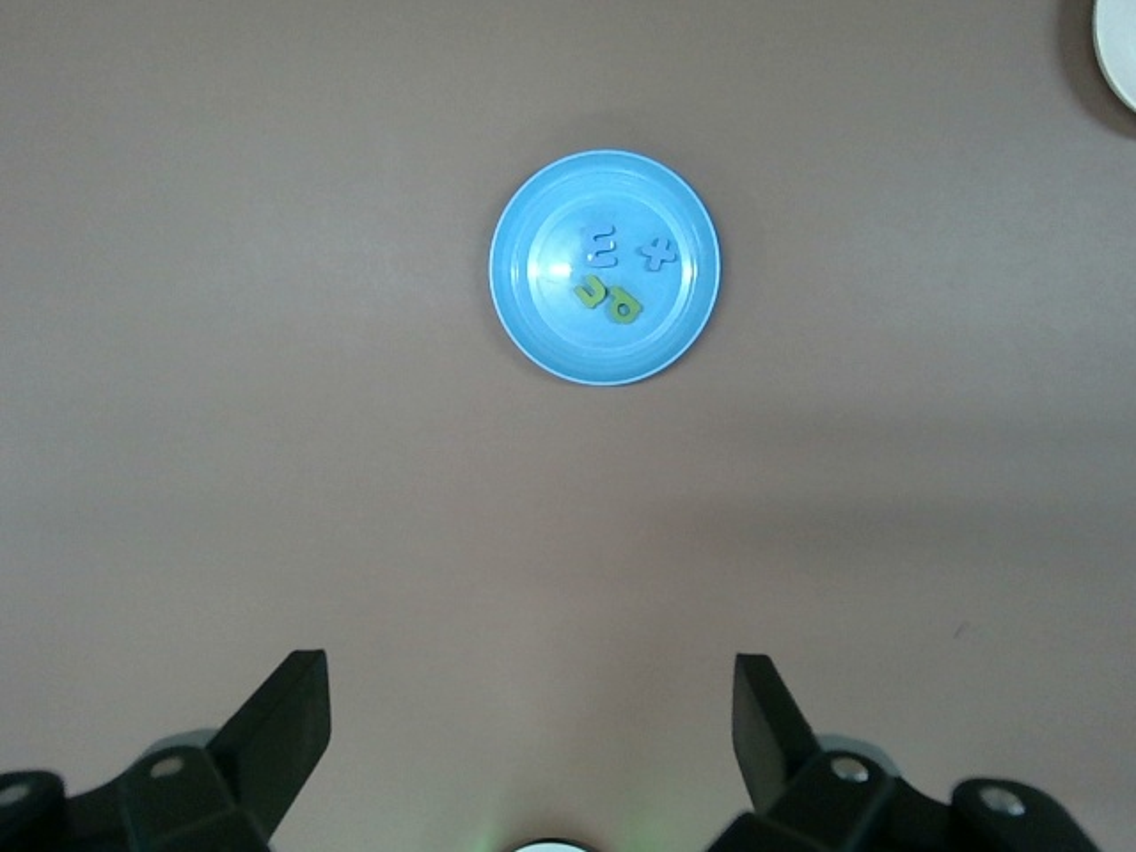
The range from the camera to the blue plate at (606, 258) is 610 mm.
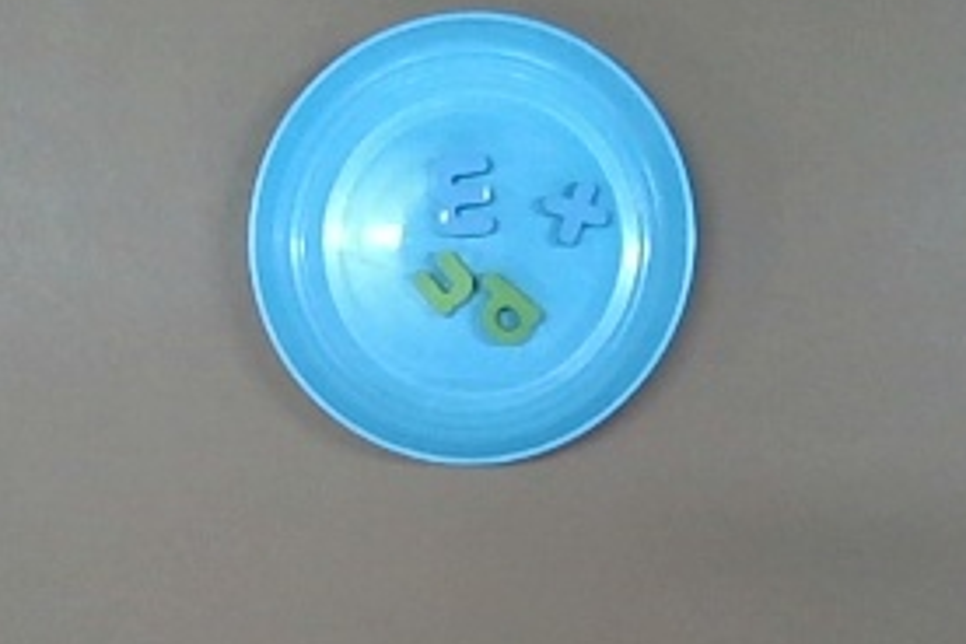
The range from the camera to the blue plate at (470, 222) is 624 mm.
